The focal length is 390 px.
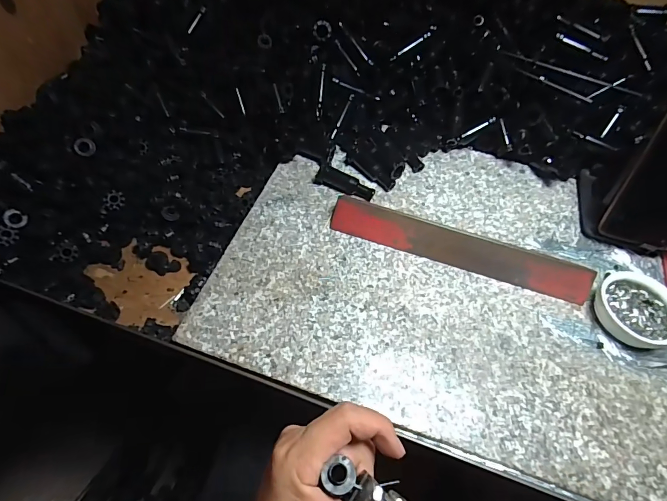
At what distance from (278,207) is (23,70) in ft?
0.931

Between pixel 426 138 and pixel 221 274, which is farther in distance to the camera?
pixel 426 138

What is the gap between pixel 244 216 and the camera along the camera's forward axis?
16.33 inches

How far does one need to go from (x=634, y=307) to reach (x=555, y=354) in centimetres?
10.0

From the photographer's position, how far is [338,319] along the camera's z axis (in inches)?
14.04

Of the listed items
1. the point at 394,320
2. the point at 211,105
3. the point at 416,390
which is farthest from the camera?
the point at 211,105

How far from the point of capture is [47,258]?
1.234 feet

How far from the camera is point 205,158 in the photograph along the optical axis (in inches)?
17.80

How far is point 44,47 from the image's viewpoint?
1.329 ft

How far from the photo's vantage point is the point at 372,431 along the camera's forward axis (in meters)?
0.214

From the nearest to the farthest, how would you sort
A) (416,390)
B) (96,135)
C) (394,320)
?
(416,390) → (394,320) → (96,135)

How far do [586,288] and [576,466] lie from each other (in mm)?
163

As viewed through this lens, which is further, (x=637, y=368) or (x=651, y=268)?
(x=651, y=268)

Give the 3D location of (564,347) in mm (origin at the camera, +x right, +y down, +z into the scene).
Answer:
(211, 88, 360)

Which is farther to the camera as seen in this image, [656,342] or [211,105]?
[211,105]

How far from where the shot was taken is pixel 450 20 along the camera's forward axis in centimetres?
50.3

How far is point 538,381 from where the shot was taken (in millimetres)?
340

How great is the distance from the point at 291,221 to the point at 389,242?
0.345ft

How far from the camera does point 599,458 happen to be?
0.308m

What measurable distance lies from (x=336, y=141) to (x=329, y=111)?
0.040m

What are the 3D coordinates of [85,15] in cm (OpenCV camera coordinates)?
(-27.9, -26.4, 44.3)

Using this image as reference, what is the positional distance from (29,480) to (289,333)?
3.153 feet

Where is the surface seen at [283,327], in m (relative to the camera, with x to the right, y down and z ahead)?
(-0.044, 0.068, 0.347)
